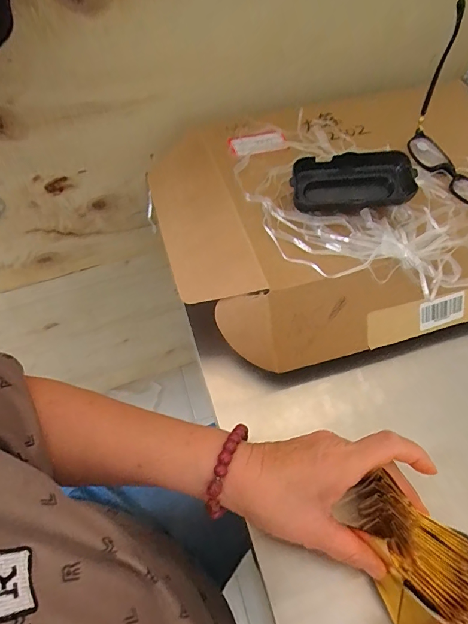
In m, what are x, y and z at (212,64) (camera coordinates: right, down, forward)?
(-0.025, -0.297, 0.472)

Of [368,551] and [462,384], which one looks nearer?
[368,551]

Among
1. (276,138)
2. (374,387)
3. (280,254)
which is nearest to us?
(280,254)

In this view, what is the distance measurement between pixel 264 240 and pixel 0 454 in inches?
10.21

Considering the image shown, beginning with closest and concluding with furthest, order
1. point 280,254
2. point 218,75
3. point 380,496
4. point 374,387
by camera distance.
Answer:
point 380,496, point 280,254, point 374,387, point 218,75

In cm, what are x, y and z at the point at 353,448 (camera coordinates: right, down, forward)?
(8.4, 9.6, 27.8)

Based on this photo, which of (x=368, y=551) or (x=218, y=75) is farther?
(x=218, y=75)

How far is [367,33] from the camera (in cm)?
48.4

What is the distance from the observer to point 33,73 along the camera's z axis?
1.324ft

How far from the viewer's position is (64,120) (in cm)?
44.8

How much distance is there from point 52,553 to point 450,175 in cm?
45.8

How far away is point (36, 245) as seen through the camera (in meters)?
0.593

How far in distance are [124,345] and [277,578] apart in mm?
735

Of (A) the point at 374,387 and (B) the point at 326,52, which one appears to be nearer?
(A) the point at 374,387

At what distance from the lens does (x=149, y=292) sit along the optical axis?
0.831 metres

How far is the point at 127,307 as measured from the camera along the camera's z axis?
84.8cm

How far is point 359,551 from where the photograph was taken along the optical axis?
0.272 metres

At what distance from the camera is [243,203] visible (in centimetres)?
38.0

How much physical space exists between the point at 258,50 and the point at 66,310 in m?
0.554

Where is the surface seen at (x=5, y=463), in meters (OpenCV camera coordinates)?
(-0.126, 0.084, 0.217)

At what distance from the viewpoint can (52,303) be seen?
0.729m

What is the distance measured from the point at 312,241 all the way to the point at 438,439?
0.216 meters

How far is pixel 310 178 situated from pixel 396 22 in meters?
0.264
